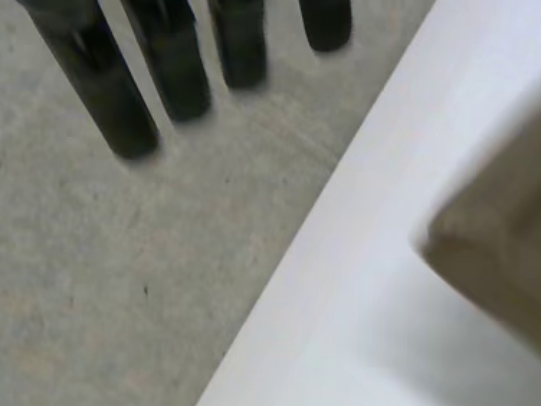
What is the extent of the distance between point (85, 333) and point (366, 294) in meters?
0.274

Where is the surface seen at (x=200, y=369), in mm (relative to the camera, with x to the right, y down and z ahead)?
(-69, 167, 565)

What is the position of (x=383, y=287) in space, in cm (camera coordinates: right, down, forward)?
(8.5, 6.4, 41.7)

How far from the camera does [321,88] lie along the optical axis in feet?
1.932

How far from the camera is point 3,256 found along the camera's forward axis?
1.713 feet

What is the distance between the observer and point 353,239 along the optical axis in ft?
1.601

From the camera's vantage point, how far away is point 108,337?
0.545m

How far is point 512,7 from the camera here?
47.5cm

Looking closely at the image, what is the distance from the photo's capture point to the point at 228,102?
0.567 m

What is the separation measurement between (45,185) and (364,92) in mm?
322

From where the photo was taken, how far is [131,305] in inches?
21.62

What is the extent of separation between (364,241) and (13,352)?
1.084 ft

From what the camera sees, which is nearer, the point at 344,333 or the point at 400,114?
the point at 344,333

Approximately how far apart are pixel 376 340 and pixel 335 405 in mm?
54

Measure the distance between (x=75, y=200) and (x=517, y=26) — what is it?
41.1 cm

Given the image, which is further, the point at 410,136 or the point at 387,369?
the point at 410,136

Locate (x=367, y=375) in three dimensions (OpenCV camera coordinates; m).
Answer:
(0.067, 0.119, 0.379)

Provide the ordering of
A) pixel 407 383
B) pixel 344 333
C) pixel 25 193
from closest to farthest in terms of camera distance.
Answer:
pixel 407 383 < pixel 344 333 < pixel 25 193

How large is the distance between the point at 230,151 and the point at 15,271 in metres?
0.222

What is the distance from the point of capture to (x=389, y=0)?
604 mm

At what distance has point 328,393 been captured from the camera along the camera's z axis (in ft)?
1.313

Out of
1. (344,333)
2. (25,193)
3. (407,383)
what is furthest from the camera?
(25,193)
